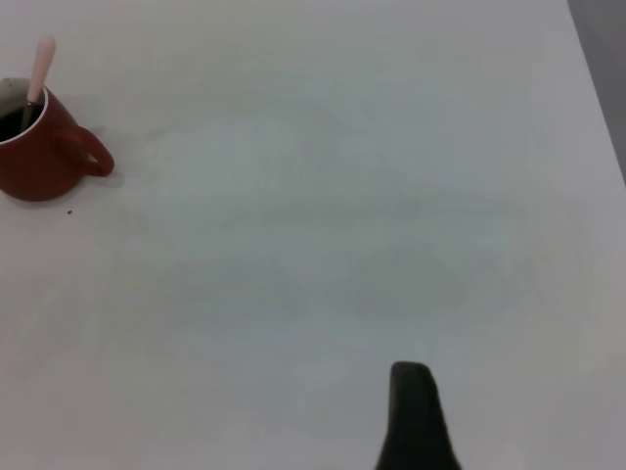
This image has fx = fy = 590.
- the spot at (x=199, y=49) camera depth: 27 in
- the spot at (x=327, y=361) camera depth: 19 in
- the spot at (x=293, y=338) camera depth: 20 in
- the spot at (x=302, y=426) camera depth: 18 in
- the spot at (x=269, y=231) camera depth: 22 in
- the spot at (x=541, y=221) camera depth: 22 in
